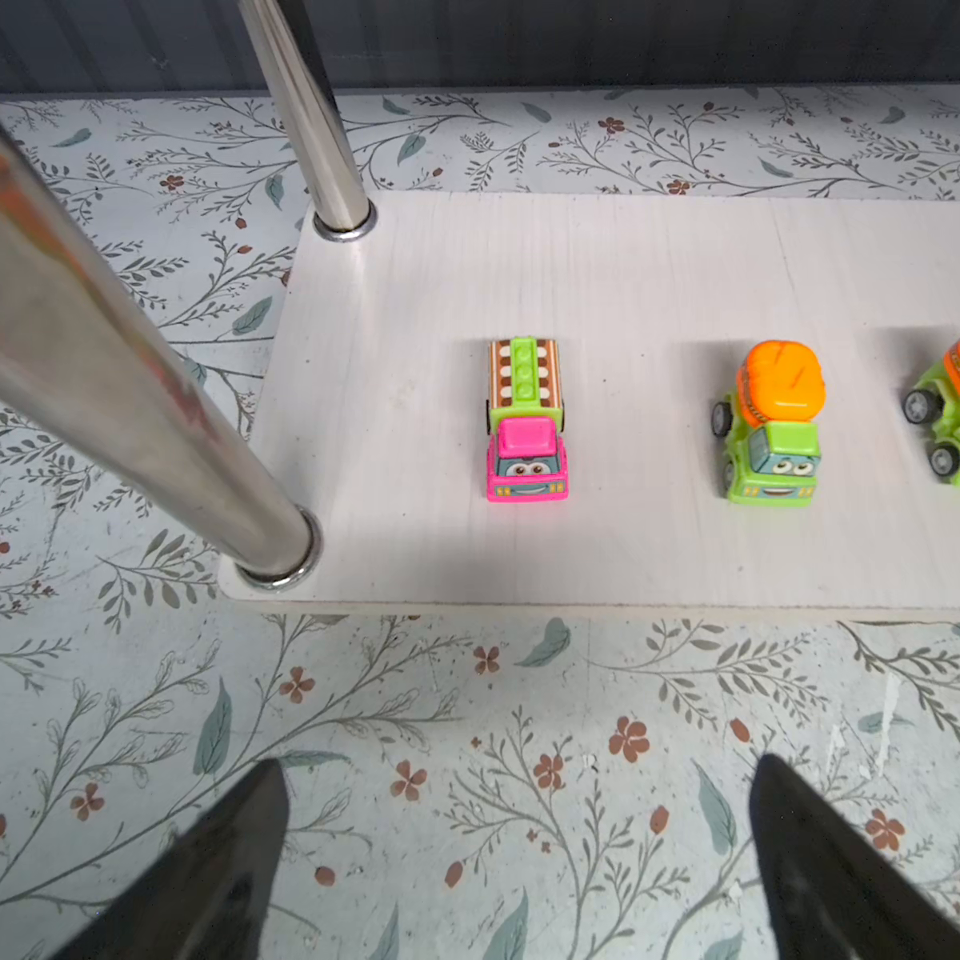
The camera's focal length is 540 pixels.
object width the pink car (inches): 1.1
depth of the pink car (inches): 7.2
